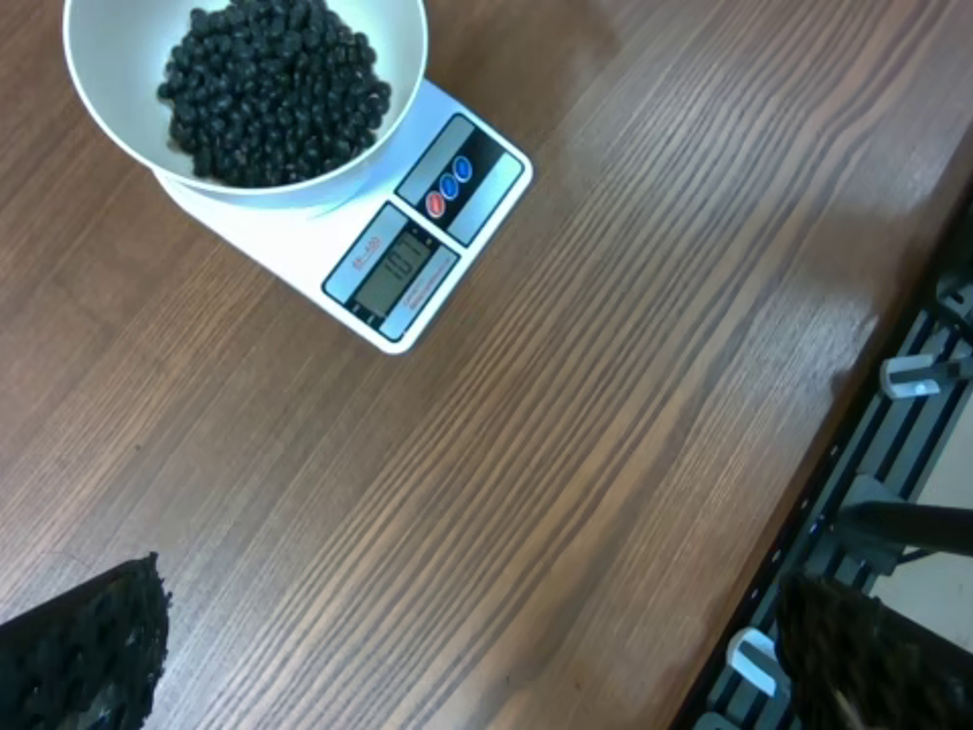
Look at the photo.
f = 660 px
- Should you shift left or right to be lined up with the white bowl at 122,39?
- left
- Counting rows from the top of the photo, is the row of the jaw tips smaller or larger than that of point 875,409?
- The row number is larger for the jaw tips.
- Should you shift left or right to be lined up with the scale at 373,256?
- left
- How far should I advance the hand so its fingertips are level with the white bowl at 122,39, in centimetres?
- 29.8 centimetres.
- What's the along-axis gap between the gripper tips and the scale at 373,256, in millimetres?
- The scale at 373,256: 301 millimetres.
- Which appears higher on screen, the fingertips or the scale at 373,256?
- In the picture, the scale at 373,256 appears higher than the fingertips.
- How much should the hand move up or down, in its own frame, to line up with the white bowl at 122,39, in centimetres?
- Go 7.6 centimetres up.
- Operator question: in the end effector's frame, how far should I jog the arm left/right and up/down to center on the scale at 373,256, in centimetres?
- Shift 6.5 centimetres left and 3.8 centimetres down.
